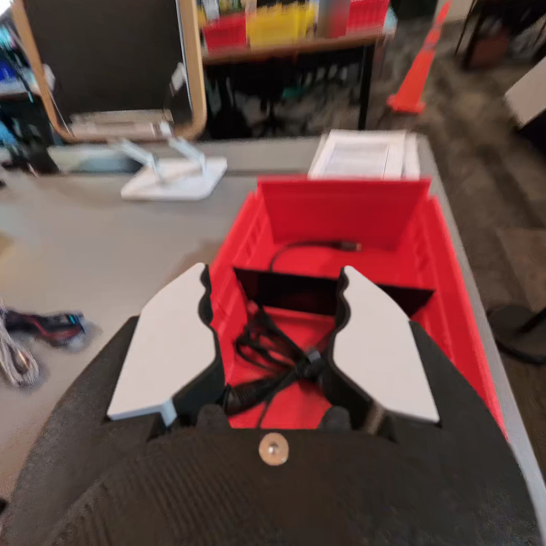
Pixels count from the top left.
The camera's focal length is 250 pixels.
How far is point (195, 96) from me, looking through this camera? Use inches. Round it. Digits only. 15
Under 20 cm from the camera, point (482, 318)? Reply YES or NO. NO
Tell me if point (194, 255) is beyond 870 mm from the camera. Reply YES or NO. NO
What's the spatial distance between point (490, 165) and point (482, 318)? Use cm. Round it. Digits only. 209
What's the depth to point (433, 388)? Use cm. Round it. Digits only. 7
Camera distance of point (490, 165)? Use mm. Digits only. 1720
